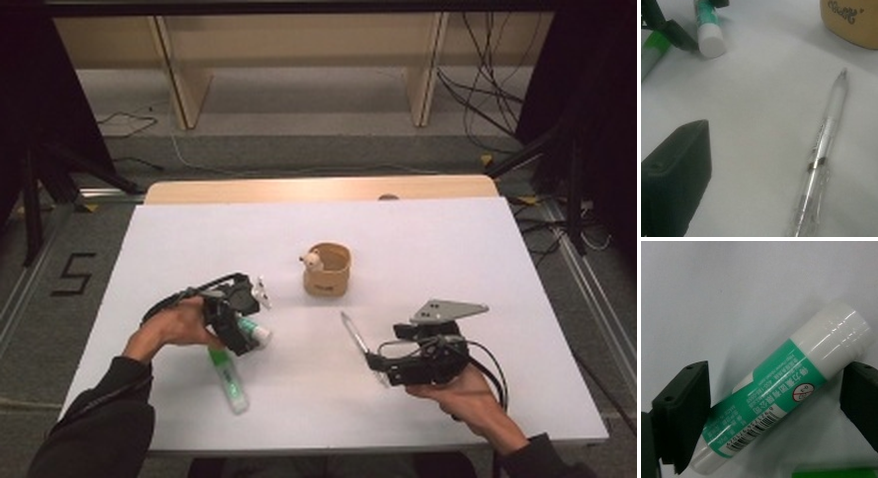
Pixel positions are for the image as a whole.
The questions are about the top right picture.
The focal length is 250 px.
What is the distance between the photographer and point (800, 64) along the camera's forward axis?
230 mm

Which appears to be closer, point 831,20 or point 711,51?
point 831,20

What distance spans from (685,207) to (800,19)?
0.799ft

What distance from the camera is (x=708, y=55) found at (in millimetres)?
264

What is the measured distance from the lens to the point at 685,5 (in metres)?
0.350

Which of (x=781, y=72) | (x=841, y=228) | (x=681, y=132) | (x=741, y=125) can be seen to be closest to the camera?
(x=681, y=132)

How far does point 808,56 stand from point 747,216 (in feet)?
0.491

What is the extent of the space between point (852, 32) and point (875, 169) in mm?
121

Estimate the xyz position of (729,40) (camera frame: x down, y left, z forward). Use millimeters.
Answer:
(-86, 33, 280)

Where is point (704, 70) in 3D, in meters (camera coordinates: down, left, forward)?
(-0.049, 0.055, 0.260)

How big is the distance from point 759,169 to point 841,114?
0.240 ft

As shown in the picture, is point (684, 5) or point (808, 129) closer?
point (808, 129)

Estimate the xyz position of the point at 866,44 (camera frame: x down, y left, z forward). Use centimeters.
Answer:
(-6.4, -9.4, 21.5)

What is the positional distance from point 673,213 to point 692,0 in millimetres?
346

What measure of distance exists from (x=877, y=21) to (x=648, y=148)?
0.702 feet

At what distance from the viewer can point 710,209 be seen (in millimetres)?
174

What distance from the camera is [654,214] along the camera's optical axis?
6.8 centimetres

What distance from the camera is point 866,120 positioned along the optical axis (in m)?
0.181

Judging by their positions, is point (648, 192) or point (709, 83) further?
point (709, 83)

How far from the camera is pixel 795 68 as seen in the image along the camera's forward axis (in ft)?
0.753

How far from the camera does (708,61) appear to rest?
0.267m

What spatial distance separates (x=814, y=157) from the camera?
0.166 m

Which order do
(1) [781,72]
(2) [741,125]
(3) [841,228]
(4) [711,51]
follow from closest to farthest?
(3) [841,228] → (2) [741,125] → (1) [781,72] → (4) [711,51]
